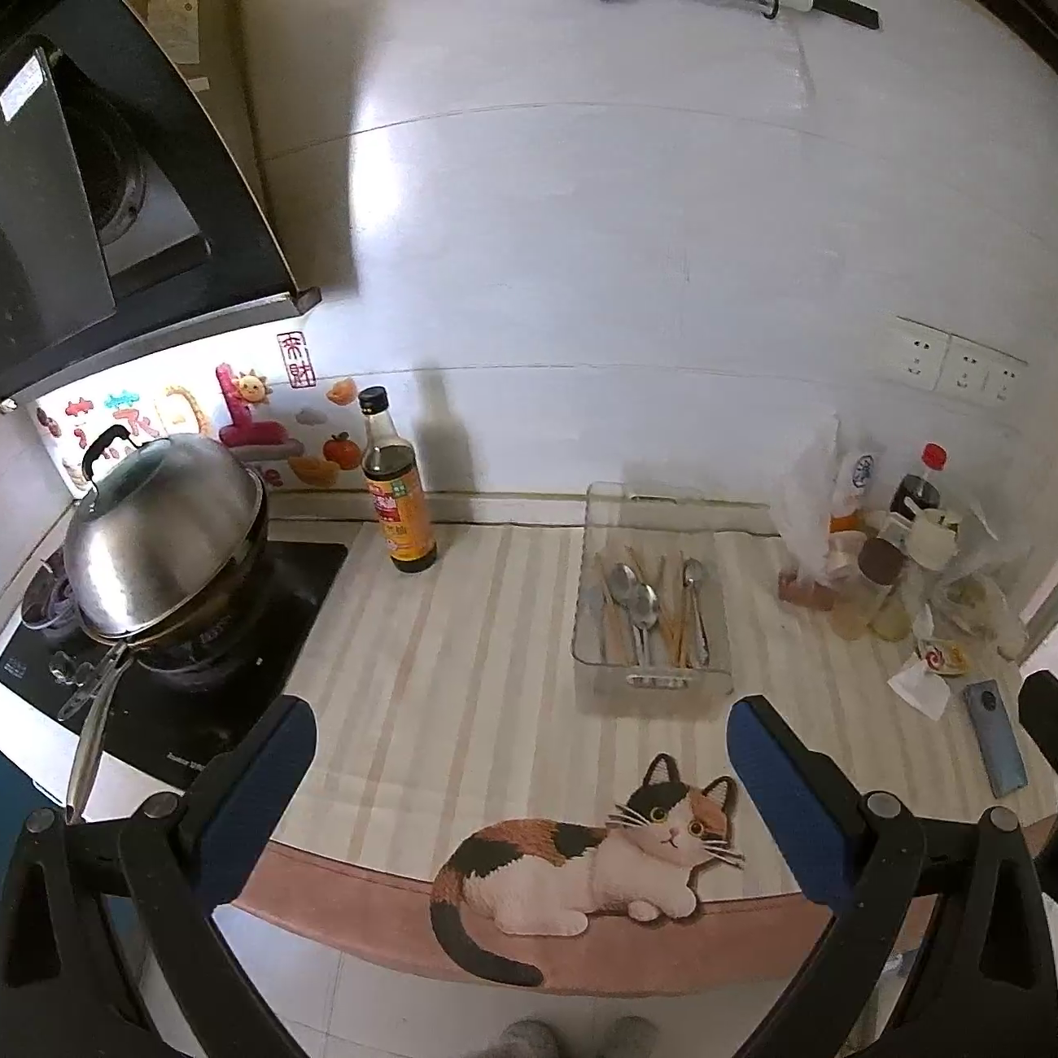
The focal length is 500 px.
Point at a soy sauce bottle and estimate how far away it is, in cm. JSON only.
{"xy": [397, 502], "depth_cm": 55.2}
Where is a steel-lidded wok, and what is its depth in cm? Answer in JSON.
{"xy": [161, 527], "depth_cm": 40.6}
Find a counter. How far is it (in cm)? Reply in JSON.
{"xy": [452, 651], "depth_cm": 54.4}
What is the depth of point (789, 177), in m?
0.330
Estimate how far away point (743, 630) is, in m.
0.537
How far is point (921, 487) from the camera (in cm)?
44.3
